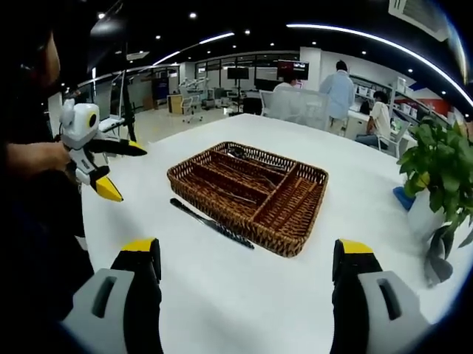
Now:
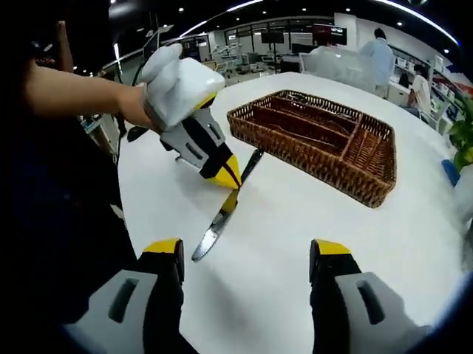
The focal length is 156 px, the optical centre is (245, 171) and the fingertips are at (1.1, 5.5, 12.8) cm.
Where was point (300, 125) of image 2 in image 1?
[229, 183]
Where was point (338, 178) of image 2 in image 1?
[252, 234]
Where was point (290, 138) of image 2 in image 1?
[211, 200]
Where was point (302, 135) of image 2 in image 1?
[229, 192]
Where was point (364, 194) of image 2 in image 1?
[276, 247]
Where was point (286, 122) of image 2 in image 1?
[218, 178]
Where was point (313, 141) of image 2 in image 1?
[236, 198]
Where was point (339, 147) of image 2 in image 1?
[258, 204]
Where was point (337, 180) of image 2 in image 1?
[251, 235]
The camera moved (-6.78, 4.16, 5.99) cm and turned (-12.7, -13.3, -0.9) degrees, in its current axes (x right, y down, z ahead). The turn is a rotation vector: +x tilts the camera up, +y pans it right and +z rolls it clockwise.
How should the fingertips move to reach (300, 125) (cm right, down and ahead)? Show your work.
In image 1: (229, 183)
Lens distortion: too large to triangulate
Depth: about 29.6 cm
Right of the camera: about 11.3 cm
Down from the camera: about -9.4 cm
From the fingertips = (right, down, depth) - fingertips = (11.3, -9.4, 29.6) - (1.1, 5.5, 12.8) = (10.2, -14.9, 16.8) cm
If I closed now, would that point be between the fingertips? no
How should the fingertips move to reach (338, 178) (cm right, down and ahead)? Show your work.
In image 1: (252, 234)
Lens distortion: too large to triangulate
Depth: about 20.1 cm
Right of the camera: about 13.9 cm
Down from the camera: about 1.1 cm
From the fingertips = (right, down, depth) - fingertips = (13.9, 1.1, 20.1) - (1.1, 5.5, 12.8) = (12.8, -4.4, 7.3) cm
If I closed now, would that point be between the fingertips? no
